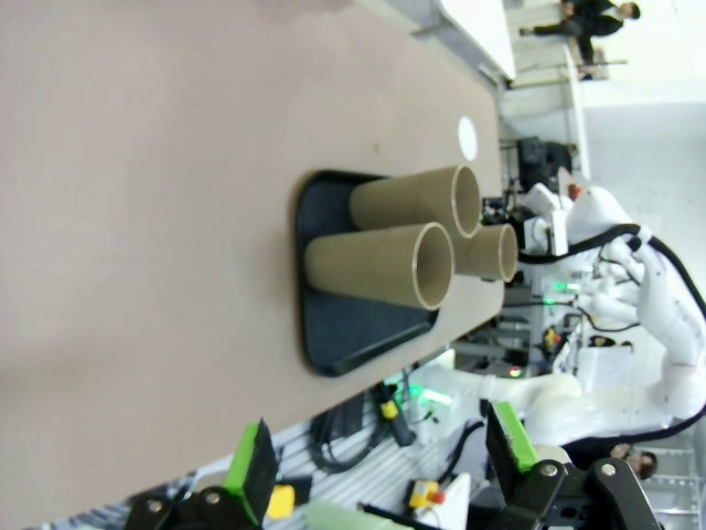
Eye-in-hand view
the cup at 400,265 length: 168 millimetres
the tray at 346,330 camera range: 537 millimetres
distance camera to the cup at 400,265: 372 millimetres
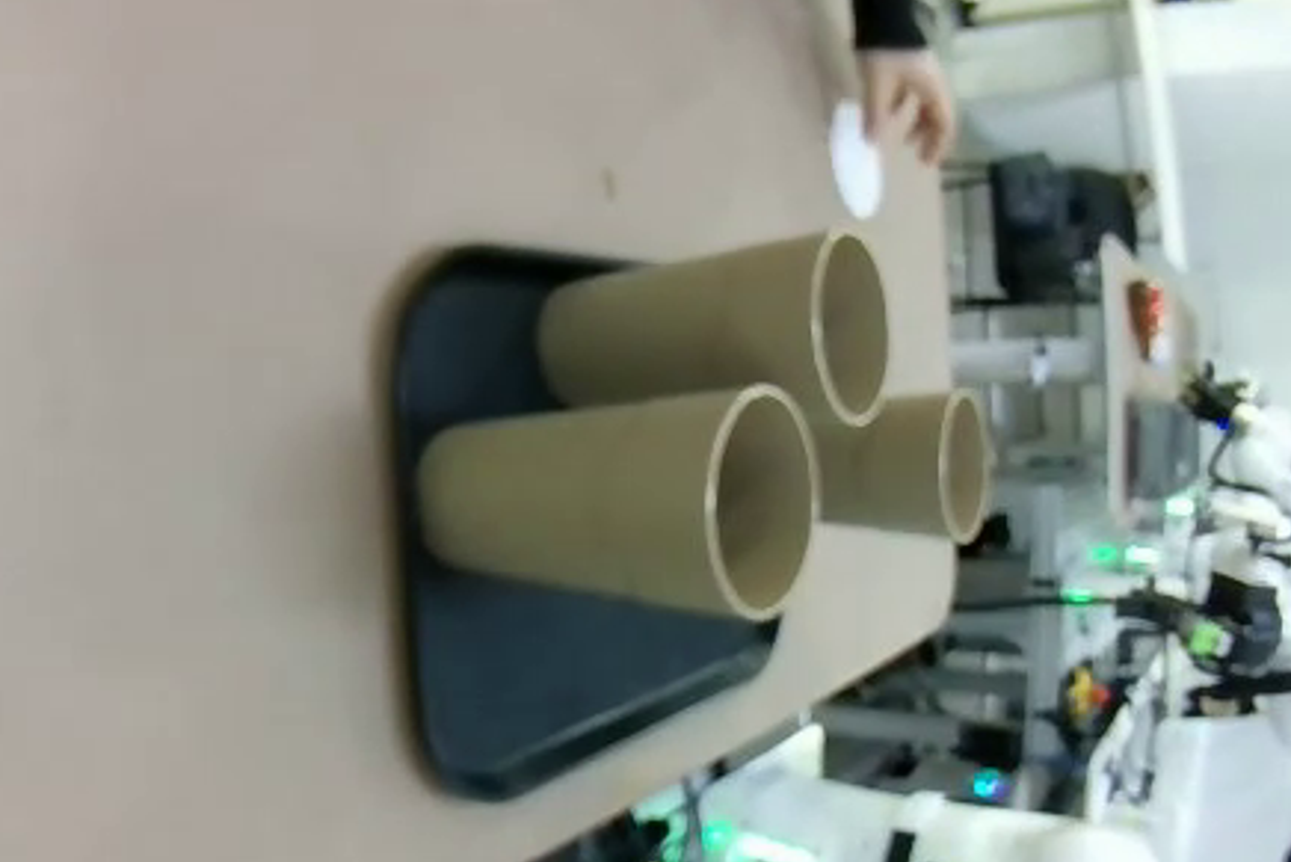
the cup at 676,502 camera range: 370 millimetres
